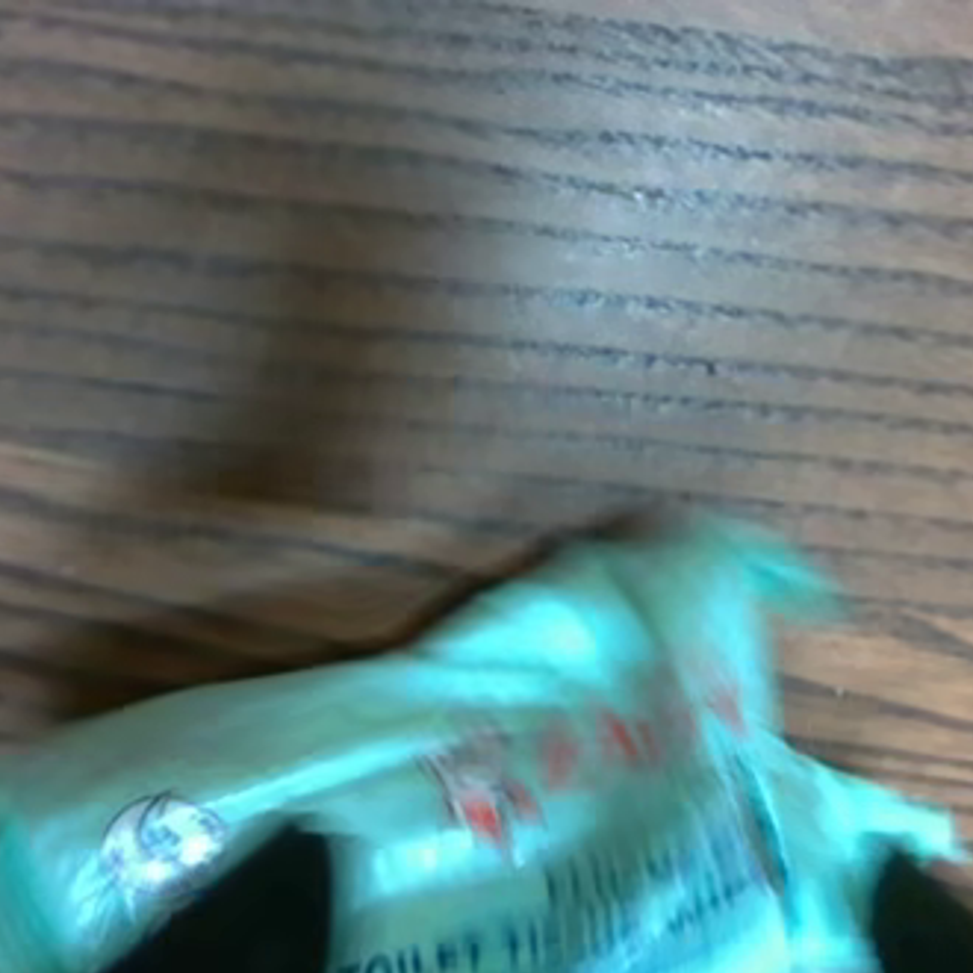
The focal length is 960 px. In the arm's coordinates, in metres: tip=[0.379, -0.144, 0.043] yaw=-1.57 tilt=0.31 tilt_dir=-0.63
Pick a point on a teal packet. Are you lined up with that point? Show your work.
Teal packet: pixel (605, 859)
Where the gripper would land: (553, 760)
Offset right in the picture ≈ 0.005 m
Offset up in the picture ≈ -0.010 m
Picture right, in the arm's axes = (cos(yaw), sin(yaw)) = (cos(-1.57), sin(-1.57)) = (0.001, -1.000)
Picture up, in the arm's axes = (-sin(yaw), cos(yaw)) = (1.000, 0.001)
Move = offset right × picture right + offset up × picture up = 0.005 × (0.001, -1.000) + (-0.010) × (1.000, 0.001) = (-0.010, -0.005) m
New position = tip + move = (0.379, -0.144) + (-0.010, -0.005) = (0.369, -0.149) m
Distance to move = √((-0.010)² + (-0.005)²) = 0.011 m
Lined up (within 0.02 m)? 0.011 < 0.02, so yes
